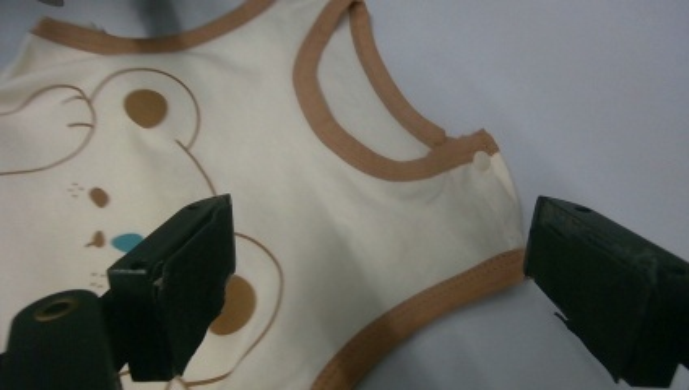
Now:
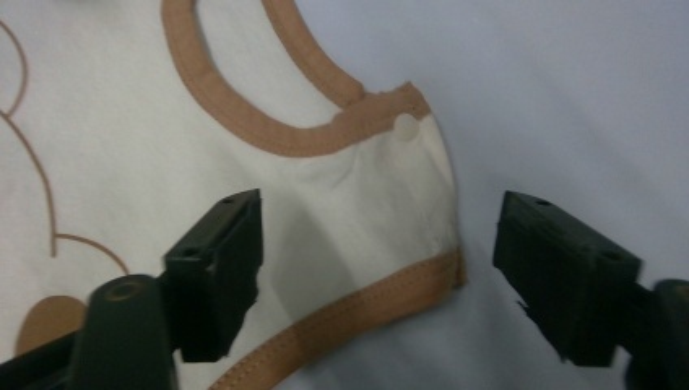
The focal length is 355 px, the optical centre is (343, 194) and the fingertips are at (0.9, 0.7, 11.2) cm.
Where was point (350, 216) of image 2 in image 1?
[441, 223]
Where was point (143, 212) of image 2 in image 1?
[285, 218]
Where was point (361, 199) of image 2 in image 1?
[450, 211]
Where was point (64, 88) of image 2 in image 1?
[225, 130]
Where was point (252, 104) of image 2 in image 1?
[363, 144]
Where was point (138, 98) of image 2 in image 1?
[278, 138]
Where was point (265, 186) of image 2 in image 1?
[376, 201]
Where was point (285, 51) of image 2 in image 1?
[384, 106]
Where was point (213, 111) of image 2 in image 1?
[334, 148]
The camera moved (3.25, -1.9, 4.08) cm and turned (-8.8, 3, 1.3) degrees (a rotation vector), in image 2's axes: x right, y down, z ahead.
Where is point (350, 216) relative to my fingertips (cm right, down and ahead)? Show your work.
Same point in image 1: (441, 223)
Lens distortion: small
Without the rotation = (441, 223) rotated by (8.8, -3, -1.3) degrees = (421, 166)
Shift in x = 421 - 350 = 71 px
Pixels from centre = 421 - 343 = 78 px
Depth = (focal length × move right - pixels from centre × move ahead) / shift = (355 × 3.25 - 78 × 4.08) / 71 = (1153.75 - 318.24) / 71 = 835.51 / 71 = 11.8 cm
Right of the camera = (x - centre x) × depth / focal length = (350 - 343) × 11.8 / 355 = 0.2 cm
Down from the camera = (y - centre y) × depth / focal length = (216 - 194) × 11.8 / 355 = 0.7 cm
From the fingertips = (right, down, depth) - fingertips = (0.2, 0.7, 11.8) - (0.9, 0.7, 11.2) = (-0.7, 0.0, 0.6) cm
If I closed now, would that point be between the fingertips? yes
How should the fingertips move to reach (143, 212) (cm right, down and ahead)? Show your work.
Same point in image 1: (285, 218)
Lens distortion: small
Without the rotation = (285, 218) rotated by (8.8, -3, -1.3) degrees = (266, 165)
Shift in x = 266 - 143 = 123 px
Pixels from centre = 266 - 343 = -77 px
Depth = (focal length × move right - pixels from centre × move ahead) / shift = (355 × 3.25 - (-77) × 4.08) / 123 = (1153.75 - (-314.16)) / 123 = 1467.91 / 123 = 11.9 cm
Right of the camera = (x - centre x) × depth / focal length = (143 - 343) × 11.9 / 355 = -6.7 cm
Down from the camera = (y - centre y) × depth / focal length = (212 - 194) × 11.9 / 355 = 0.6 cm
From the fingertips = (right, down, depth) - fingertips = (-6.7, 0.6, 11.9) - (0.9, 0.7, 11.2) = (-7.6, -0.1, 0.7) cm
If I closed now, would that point be between the fingertips? no
